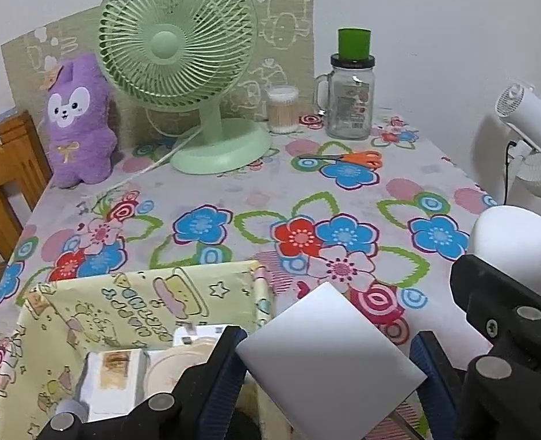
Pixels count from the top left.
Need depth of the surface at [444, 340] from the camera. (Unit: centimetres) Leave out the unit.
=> 27.1
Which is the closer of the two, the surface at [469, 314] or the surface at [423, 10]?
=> surface at [469, 314]
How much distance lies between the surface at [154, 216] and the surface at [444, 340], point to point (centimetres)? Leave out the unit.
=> 38.0
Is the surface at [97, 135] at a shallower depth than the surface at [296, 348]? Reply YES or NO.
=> NO
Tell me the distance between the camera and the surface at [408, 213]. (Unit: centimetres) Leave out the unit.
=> 41.4
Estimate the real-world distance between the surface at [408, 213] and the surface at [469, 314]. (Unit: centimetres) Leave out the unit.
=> 34.1
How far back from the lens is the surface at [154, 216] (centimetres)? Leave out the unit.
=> 46.1
